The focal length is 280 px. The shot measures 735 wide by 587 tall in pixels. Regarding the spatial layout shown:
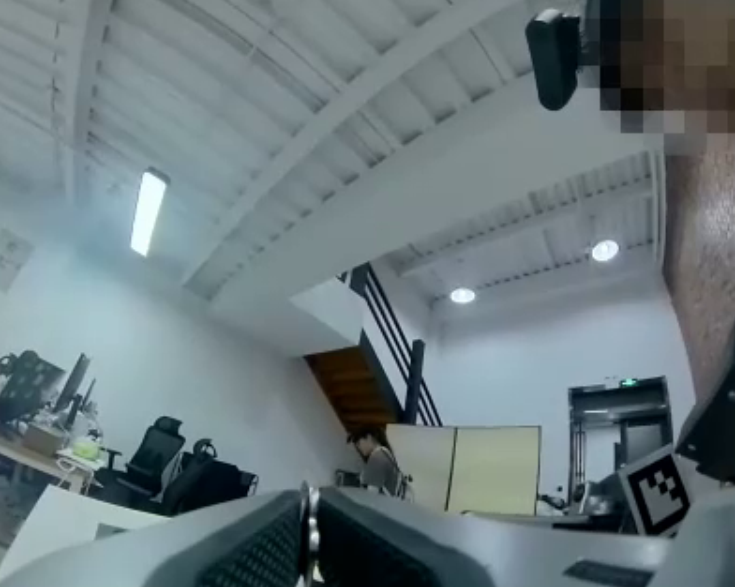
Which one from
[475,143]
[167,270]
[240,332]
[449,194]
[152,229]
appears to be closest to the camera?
[475,143]

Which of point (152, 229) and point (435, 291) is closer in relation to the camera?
point (152, 229)

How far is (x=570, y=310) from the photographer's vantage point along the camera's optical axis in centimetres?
712.8

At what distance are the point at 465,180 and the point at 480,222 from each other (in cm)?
578.0

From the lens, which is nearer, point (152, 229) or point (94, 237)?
point (152, 229)

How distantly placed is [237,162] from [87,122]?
1618 millimetres

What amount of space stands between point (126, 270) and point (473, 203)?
14.098 ft

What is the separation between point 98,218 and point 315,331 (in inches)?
141.56

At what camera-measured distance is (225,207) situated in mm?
2790

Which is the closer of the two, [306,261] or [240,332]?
[306,261]

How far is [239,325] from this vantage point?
420.5cm

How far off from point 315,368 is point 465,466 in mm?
3299

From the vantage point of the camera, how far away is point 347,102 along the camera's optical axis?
165.7cm

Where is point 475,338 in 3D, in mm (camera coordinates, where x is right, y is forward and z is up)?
(3150, 8167, -1237)

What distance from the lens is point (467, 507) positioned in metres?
2.775

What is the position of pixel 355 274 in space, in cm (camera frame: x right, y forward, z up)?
(-19.0, 460.6, 30.4)

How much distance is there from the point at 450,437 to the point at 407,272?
5.266 metres

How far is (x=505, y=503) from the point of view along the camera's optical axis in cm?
257.7

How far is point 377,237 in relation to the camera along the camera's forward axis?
2.274 metres

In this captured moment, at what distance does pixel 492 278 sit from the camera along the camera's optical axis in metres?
8.680

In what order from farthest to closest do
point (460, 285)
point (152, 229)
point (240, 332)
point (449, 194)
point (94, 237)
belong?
1. point (460, 285)
2. point (240, 332)
3. point (94, 237)
4. point (152, 229)
5. point (449, 194)

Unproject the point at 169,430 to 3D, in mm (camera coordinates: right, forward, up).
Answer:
(-2346, 2624, -1602)

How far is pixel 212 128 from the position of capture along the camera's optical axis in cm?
205.4
